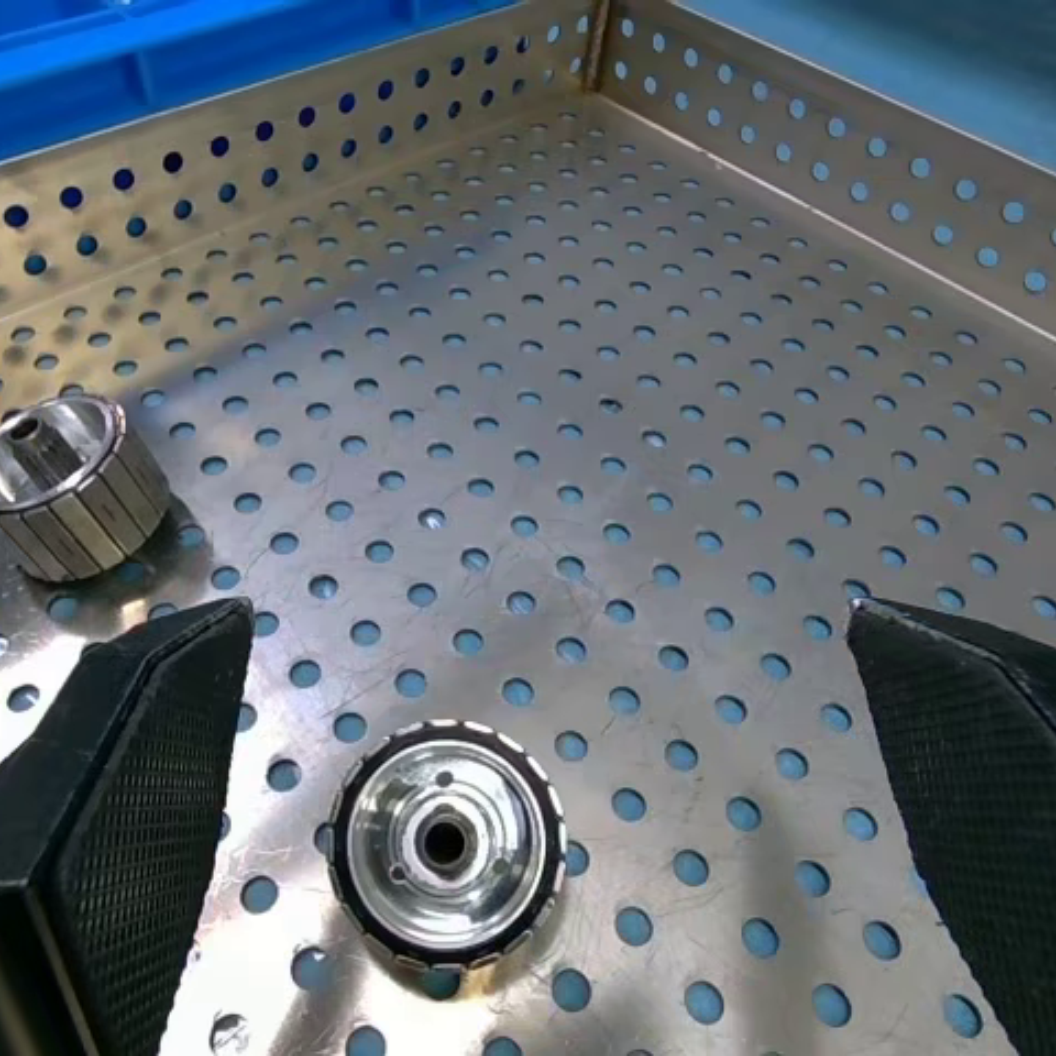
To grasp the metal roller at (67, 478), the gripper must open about 3.2 centimetres.
